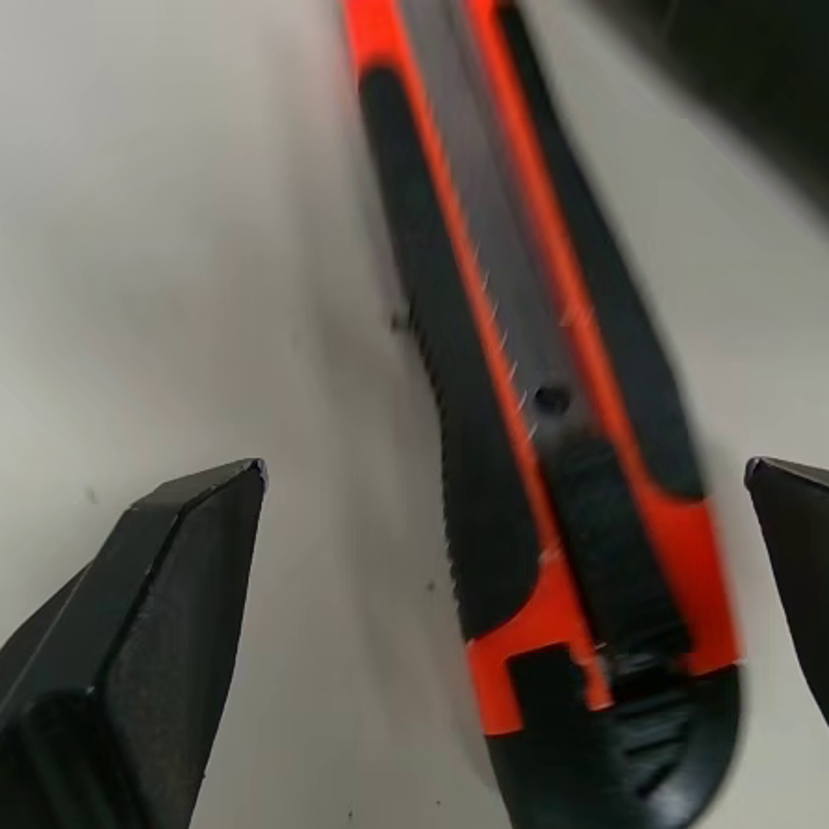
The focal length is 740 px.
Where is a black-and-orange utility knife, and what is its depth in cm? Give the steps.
Position in the image: (581, 536)
Endpoints: (444, 438), (677, 393)
Size in the image = sqrt((677 - 444)^2 + (438 - 393)^2) = 237 px
Physical size ≈ 3.4 cm
Depth = focal length * physical size / size in the image = 740 * 3.4 / 237 = 10.6 cm
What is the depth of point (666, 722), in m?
0.096
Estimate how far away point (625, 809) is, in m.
0.094
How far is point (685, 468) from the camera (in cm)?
10.2
